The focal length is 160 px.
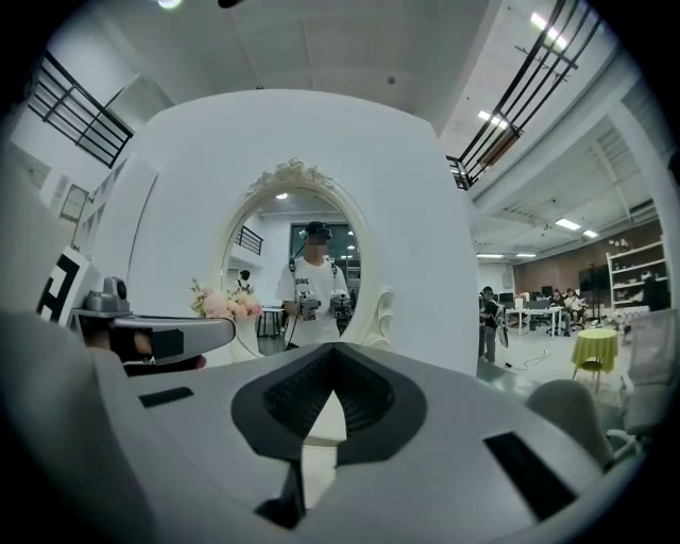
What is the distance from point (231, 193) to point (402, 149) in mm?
678

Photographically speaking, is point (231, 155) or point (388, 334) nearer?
point (388, 334)

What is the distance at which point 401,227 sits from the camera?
1.546ft

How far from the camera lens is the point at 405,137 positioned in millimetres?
552

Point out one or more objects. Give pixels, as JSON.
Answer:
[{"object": "mirror", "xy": [303, 267]}]

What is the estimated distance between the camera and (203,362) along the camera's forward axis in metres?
0.12

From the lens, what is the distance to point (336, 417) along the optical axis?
0.32 m

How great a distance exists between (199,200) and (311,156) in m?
0.48

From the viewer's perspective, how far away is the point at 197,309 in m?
0.32

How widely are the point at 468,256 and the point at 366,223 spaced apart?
1.253 ft

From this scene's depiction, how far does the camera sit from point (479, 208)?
1938 mm

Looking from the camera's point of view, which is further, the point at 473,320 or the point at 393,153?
the point at 393,153

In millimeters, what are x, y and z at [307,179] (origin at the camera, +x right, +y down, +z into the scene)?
(-101, -287, 472)

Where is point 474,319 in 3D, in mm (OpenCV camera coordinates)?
(453, 172, 430)

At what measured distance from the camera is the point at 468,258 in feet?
1.53

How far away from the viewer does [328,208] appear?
50.1 centimetres

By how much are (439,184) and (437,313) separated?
1.558ft
